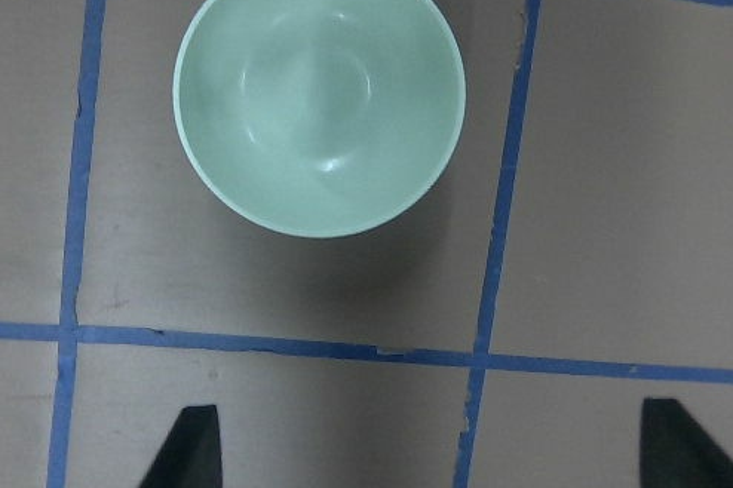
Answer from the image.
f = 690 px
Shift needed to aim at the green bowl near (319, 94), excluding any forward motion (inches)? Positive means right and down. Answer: (-1.7, -2.9)
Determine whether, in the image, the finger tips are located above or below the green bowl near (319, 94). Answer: below
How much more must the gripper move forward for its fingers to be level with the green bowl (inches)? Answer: 9.3
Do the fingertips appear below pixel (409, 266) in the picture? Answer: yes
